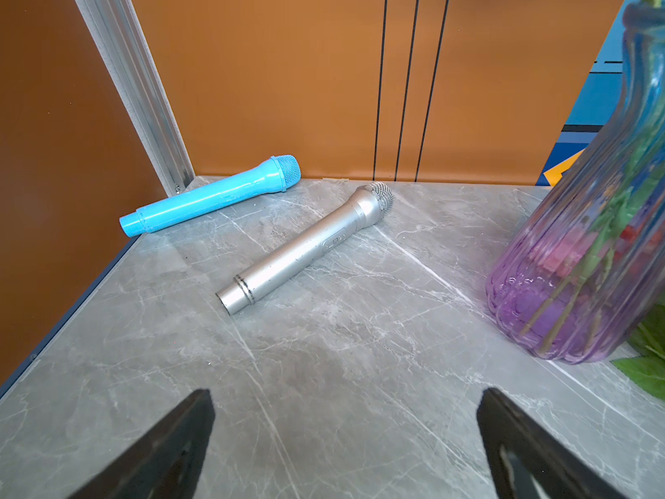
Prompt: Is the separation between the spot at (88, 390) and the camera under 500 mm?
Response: Yes.

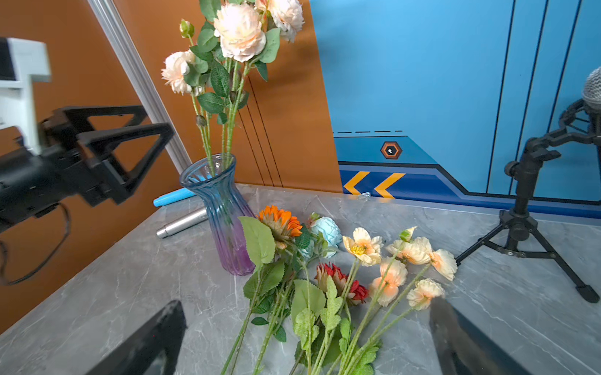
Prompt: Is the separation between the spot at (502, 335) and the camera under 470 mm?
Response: Yes.

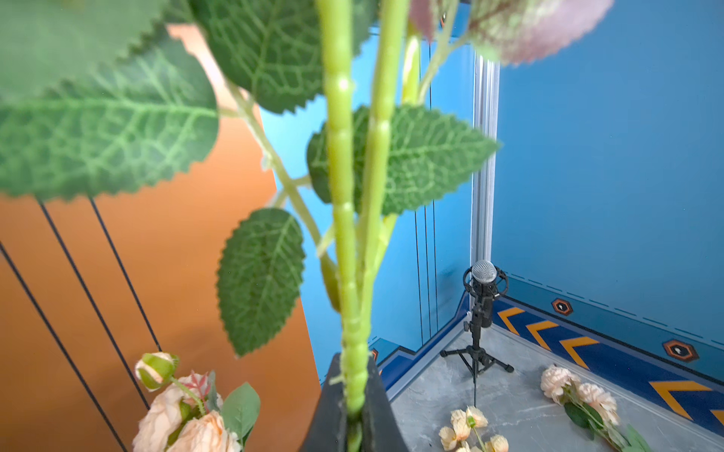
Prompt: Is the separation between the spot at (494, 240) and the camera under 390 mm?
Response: No.

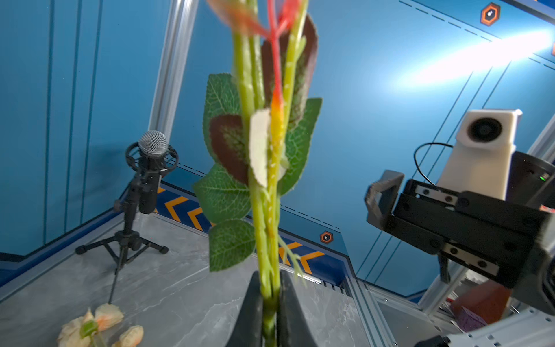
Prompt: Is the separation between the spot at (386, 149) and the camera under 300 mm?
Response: No.

